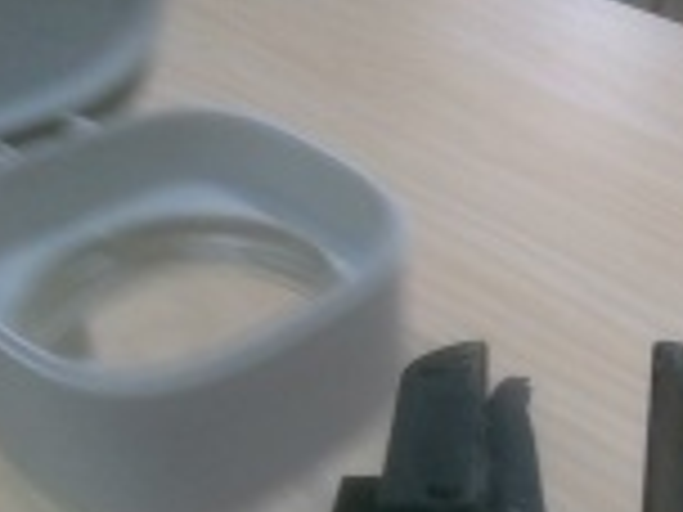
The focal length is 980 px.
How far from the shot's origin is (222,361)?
6.08 inches

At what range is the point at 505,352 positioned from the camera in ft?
1.01

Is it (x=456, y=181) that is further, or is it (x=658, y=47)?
(x=658, y=47)

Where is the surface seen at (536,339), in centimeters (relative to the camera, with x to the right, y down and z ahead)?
(6.4, 2.7, 31.1)

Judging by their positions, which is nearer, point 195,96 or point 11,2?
point 11,2

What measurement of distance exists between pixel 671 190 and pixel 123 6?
24.2 centimetres

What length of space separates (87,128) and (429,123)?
0.24 meters

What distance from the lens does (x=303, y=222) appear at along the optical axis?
0.671 ft

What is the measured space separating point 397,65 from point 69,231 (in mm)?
297

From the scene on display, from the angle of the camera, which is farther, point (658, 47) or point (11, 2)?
point (658, 47)

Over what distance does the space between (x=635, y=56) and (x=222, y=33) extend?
0.672ft

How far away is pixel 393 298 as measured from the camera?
17.8cm

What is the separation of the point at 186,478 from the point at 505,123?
0.30m

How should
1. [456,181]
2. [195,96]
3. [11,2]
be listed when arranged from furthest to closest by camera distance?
[195,96] > [456,181] > [11,2]

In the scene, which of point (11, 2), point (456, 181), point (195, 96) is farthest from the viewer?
point (195, 96)

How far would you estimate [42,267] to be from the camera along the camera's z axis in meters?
0.20

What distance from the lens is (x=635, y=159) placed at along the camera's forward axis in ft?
1.32

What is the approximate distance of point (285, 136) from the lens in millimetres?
207

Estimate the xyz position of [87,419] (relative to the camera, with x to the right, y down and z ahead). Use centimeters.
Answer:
(-4.0, 2.6, 16.1)

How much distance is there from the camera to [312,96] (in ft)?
1.49

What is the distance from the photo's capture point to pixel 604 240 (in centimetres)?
35.5

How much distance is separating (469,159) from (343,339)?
0.821ft

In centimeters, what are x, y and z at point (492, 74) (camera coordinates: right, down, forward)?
(7.3, -8.6, 46.9)
